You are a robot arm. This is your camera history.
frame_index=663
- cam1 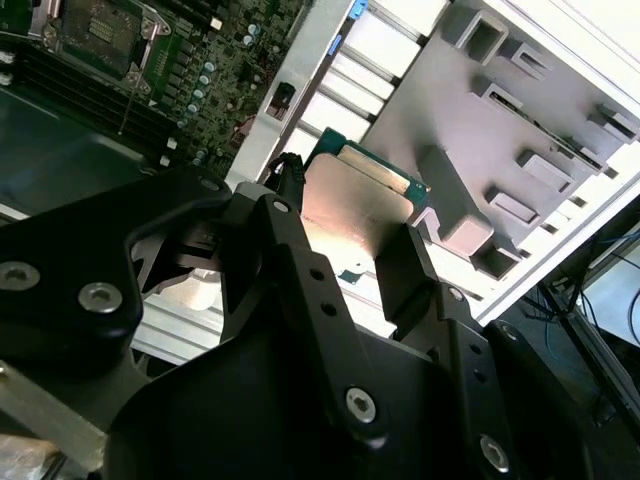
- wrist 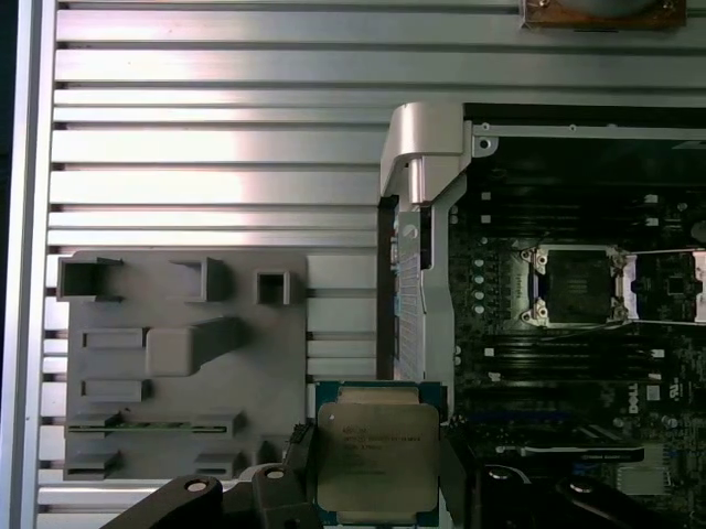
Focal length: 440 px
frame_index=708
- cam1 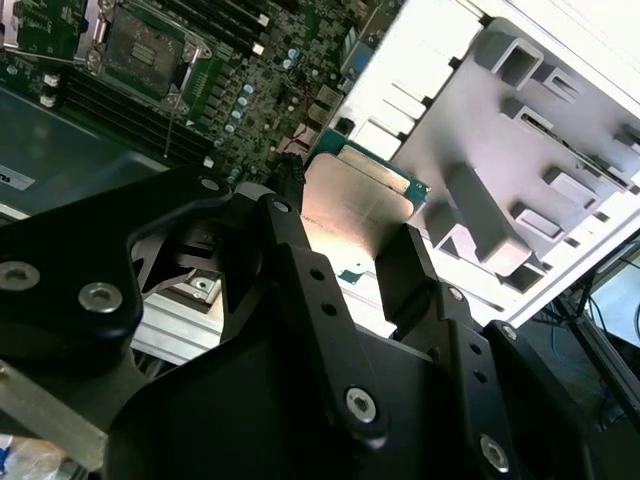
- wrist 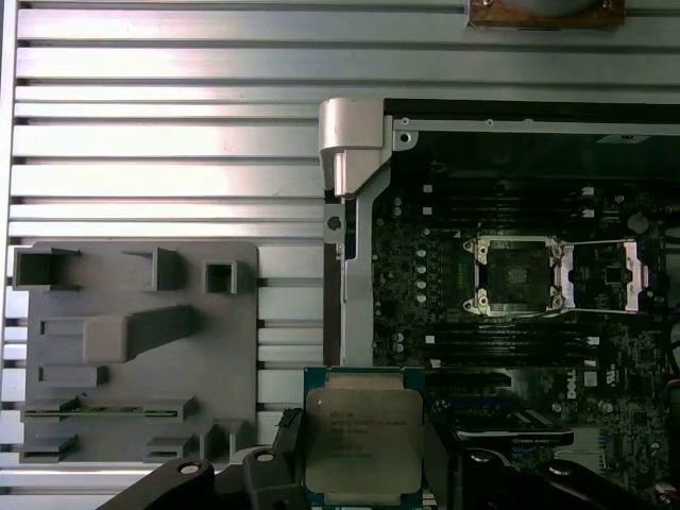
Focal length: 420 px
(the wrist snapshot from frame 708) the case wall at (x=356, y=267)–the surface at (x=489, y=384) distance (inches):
8
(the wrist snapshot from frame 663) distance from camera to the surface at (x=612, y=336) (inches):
15
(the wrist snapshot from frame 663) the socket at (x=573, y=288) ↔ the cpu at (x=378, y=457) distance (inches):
12
